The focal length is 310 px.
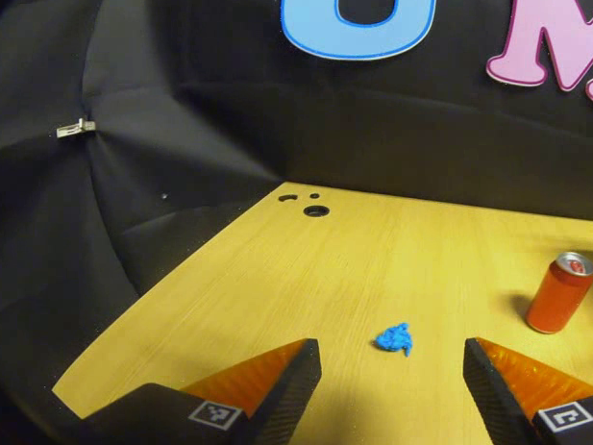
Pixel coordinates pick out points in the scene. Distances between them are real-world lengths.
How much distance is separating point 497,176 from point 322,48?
18.36 inches

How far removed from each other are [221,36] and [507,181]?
2.379 feet

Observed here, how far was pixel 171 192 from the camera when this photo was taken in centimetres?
73.0

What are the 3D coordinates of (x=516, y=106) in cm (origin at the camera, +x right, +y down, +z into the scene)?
(39.0, -24.9, 42.0)

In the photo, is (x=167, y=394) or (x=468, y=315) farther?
(x=468, y=315)

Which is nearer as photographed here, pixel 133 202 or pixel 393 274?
pixel 393 274

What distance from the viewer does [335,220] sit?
60.0 cm

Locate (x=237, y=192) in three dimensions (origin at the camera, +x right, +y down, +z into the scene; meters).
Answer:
(-0.153, -0.083, 0.777)

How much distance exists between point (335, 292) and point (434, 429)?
241 mm

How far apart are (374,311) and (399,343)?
0.069 meters

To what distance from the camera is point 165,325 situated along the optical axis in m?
0.354

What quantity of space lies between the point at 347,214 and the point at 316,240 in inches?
4.72

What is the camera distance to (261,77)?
586mm

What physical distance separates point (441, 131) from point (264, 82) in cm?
38.6

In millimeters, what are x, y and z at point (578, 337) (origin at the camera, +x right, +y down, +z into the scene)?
(341, 183, 244)

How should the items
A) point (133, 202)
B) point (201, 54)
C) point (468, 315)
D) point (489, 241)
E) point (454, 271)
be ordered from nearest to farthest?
point (468, 315) < point (454, 271) < point (489, 241) < point (201, 54) < point (133, 202)

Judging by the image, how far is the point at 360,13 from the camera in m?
0.429

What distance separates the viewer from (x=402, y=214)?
0.607m

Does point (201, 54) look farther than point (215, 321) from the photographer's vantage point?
Yes

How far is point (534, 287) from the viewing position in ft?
1.163

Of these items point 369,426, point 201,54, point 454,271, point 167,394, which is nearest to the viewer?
point 167,394

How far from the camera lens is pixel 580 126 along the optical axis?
371 millimetres

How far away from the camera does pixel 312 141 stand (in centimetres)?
65.0
